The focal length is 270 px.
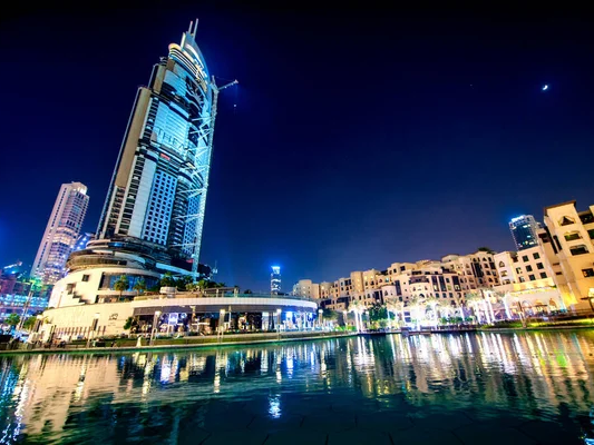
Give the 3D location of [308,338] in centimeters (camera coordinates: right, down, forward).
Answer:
(220, 2175, 5058)

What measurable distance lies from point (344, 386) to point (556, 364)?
9314 millimetres

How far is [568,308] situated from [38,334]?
115387 mm

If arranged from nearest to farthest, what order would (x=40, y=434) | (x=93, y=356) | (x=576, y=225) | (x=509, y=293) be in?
(x=40, y=434), (x=93, y=356), (x=576, y=225), (x=509, y=293)

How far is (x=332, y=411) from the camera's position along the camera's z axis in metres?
6.88

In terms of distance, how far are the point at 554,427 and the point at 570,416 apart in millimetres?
907

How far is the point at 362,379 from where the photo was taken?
416 inches

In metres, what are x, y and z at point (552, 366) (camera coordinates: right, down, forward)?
(10.38, 5.89, 10.62)

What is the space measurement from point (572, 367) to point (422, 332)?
54.5m

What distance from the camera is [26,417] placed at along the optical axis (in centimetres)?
787

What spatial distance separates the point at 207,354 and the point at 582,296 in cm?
6150

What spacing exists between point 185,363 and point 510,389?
2046cm

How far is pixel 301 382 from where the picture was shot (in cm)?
1107

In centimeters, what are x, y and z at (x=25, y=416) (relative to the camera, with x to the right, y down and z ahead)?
(-758, 546, 799)

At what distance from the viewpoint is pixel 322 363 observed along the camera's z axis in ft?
54.9

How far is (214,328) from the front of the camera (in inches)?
2554

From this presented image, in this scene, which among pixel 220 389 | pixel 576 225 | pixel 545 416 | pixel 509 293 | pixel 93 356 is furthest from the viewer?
pixel 509 293

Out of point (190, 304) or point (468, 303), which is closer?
point (190, 304)

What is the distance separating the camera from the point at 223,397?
9.04 m

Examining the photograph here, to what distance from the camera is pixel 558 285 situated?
5609cm

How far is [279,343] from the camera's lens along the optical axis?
42641mm

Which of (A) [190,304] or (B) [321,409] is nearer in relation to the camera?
(B) [321,409]
